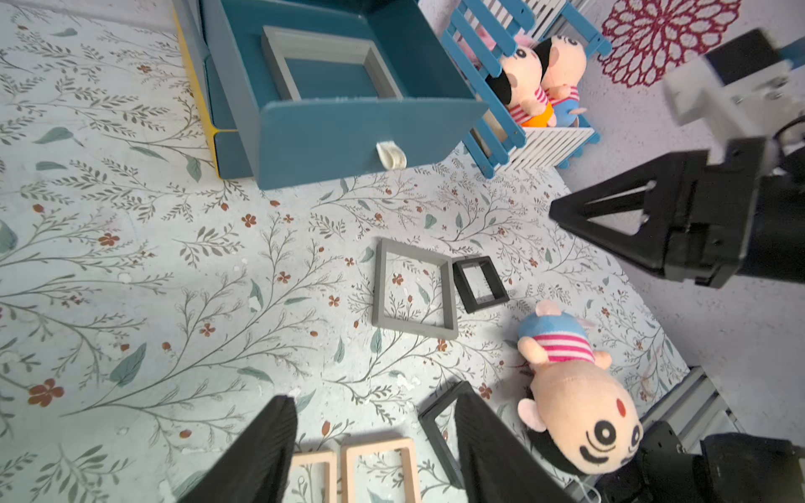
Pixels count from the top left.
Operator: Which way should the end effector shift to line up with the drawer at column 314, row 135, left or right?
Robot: left
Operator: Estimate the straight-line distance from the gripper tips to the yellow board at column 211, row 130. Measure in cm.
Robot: 29.8
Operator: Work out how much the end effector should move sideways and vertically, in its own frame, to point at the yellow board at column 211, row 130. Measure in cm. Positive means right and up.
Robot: -17.0, +6.1
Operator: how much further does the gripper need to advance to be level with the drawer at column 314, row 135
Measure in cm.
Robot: 11.5
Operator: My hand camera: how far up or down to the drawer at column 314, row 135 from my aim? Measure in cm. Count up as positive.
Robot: +6.9
